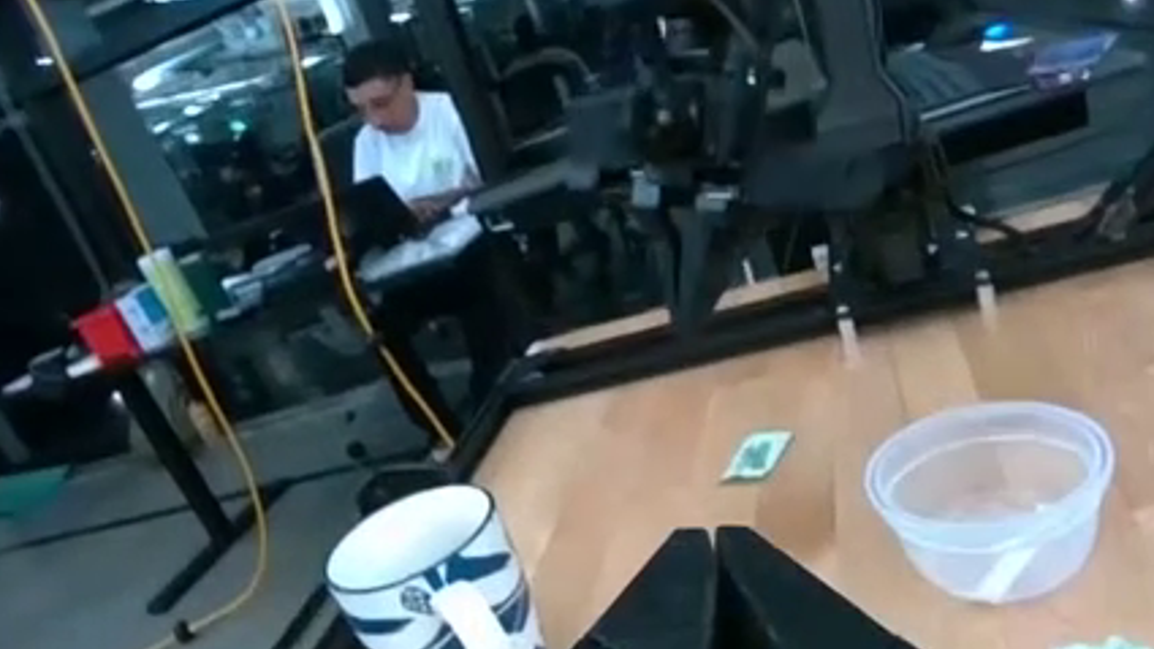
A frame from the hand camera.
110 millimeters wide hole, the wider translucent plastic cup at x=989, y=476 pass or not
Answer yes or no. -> Yes
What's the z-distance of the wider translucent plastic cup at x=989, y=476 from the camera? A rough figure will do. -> 0.44 meters
